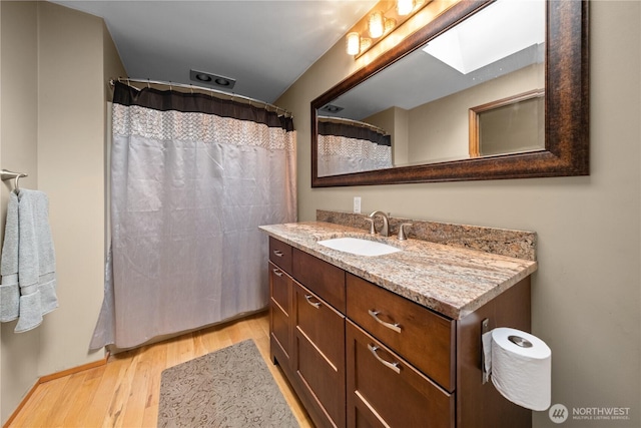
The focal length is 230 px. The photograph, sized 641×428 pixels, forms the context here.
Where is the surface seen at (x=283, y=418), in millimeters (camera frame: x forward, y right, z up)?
(1191, -187, -1048)

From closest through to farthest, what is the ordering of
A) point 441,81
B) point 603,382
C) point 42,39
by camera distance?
point 603,382 → point 441,81 → point 42,39

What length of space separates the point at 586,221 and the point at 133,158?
2338 millimetres

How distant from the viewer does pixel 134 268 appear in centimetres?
164

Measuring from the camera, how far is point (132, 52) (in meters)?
1.81

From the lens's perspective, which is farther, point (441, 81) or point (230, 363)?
point (230, 363)

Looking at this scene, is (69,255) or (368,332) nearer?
(368,332)

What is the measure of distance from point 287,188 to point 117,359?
5.94 feet

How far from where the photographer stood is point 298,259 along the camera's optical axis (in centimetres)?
119

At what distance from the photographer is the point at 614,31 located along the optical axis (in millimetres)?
670

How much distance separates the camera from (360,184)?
160 cm

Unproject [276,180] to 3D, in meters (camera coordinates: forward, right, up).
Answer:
(2.20, -0.41, 0.31)

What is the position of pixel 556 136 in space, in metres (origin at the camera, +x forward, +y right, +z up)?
(0.76, 0.78, 0.25)

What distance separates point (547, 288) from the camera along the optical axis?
31.7 inches

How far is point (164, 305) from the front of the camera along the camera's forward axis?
1765mm

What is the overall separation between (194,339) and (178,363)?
286 millimetres

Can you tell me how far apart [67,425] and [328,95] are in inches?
97.1

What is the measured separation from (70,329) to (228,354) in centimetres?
98

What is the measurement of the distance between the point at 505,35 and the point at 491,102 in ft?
0.79

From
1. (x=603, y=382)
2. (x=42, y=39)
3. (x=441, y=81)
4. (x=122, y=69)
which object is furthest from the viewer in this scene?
(x=122, y=69)

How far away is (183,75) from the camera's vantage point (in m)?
2.16

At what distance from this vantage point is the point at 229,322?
7.02ft
